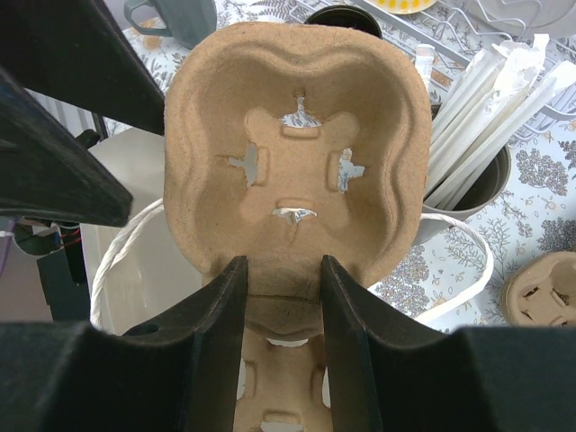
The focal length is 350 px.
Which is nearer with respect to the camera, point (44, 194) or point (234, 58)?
point (44, 194)

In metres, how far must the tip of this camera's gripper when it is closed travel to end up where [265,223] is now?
0.04

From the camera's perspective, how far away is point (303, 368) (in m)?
0.19

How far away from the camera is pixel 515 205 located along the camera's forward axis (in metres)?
0.44

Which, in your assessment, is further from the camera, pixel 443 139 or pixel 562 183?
pixel 562 183

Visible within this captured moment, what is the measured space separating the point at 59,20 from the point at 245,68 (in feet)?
0.23

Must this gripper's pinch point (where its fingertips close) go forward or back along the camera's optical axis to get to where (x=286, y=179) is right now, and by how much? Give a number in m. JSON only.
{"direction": "forward", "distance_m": 0.033}

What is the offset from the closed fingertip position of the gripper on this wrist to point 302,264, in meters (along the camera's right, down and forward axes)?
(0.007, -0.001, -0.003)

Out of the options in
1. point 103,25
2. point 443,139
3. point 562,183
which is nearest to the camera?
point 103,25

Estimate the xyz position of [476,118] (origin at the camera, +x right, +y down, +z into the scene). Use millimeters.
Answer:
(154, -83, 287)

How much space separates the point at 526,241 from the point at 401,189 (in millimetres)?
386

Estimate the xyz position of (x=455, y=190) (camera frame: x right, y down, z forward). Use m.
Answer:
(0.166, -0.029, 0.348)

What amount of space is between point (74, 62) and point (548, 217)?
508 millimetres

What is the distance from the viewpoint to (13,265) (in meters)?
0.47

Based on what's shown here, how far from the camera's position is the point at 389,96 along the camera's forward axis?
0.14 metres

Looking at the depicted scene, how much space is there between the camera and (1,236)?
475 mm

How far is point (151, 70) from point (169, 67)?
0.03 metres

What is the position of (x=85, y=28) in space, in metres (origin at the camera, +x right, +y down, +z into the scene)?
(-0.077, -0.073, 0.133)

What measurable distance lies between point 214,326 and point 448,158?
0.31 m

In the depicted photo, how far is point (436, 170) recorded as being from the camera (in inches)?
13.39

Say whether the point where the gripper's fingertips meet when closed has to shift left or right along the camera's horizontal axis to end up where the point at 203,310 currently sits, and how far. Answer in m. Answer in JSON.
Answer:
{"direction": "left", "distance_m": 0.020}

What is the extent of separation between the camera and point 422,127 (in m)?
0.13

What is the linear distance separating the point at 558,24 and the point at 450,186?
264mm

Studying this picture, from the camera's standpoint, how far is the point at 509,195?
1.460 feet

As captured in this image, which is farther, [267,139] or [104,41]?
[267,139]

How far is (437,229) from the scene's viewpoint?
0.35 meters

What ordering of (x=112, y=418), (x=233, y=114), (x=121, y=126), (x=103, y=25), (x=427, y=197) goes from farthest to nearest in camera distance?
(x=121, y=126), (x=427, y=197), (x=233, y=114), (x=103, y=25), (x=112, y=418)
